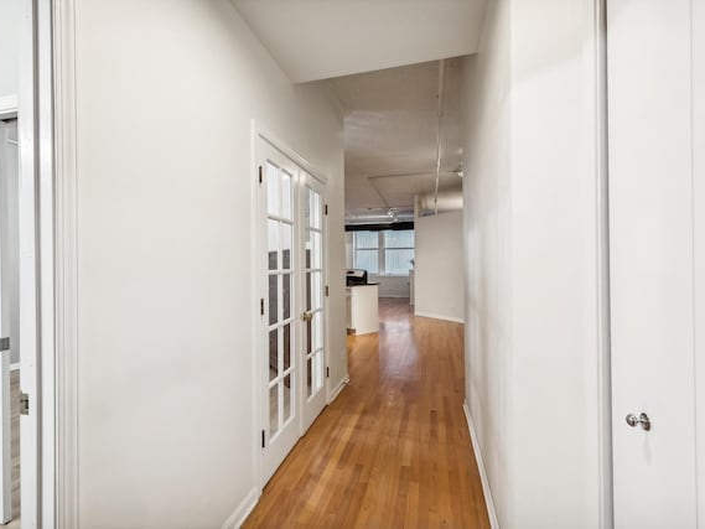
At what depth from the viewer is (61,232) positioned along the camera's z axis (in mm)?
882

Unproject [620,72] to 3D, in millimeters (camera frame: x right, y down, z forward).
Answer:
(818, -589, 1074)

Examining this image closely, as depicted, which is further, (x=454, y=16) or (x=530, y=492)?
(x=454, y=16)

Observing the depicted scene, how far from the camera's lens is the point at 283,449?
2260 mm

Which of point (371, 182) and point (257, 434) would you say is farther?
point (371, 182)

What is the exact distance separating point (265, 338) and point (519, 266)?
4.72ft

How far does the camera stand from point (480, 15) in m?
1.83

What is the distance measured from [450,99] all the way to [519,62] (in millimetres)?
2552

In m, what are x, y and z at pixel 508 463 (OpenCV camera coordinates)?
(0.64, 0.82, 1.42)

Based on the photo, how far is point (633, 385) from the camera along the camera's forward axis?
103 centimetres

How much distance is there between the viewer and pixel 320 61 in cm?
222

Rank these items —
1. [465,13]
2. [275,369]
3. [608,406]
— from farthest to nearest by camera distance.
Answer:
[275,369]
[465,13]
[608,406]

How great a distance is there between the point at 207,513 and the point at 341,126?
11.4 feet

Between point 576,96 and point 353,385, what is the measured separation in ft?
10.6

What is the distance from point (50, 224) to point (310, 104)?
2.35 m

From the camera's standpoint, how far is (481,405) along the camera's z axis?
88.6 inches

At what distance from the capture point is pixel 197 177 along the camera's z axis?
4.74 ft

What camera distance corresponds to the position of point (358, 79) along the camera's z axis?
3115 mm

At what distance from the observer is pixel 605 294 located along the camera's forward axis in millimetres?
1180

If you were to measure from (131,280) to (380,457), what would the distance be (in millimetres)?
1997

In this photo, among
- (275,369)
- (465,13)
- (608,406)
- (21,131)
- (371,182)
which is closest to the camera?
(21,131)

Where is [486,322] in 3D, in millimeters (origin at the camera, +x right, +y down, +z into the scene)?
(789, 345, 2047)

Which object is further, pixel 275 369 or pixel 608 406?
pixel 275 369
